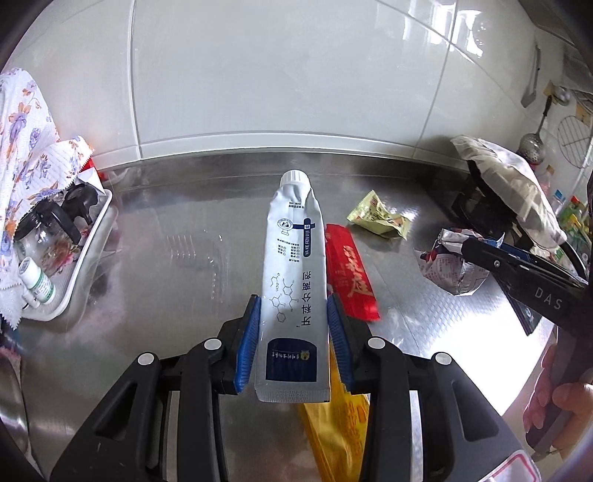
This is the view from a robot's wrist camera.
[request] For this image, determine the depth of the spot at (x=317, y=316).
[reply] Somewhere near 121 millimeters.
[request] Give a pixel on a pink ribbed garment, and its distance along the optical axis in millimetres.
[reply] I can't find the pink ribbed garment in this picture.
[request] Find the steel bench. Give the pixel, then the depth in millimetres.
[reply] (x=166, y=259), 248 millimeters
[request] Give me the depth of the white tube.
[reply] Its depth is about 133 millimeters.
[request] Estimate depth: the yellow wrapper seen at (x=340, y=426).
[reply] 145 millimeters.
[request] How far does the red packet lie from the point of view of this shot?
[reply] The red packet sits about 254 millimeters away.
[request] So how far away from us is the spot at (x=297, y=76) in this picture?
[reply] That's 298 millimeters.
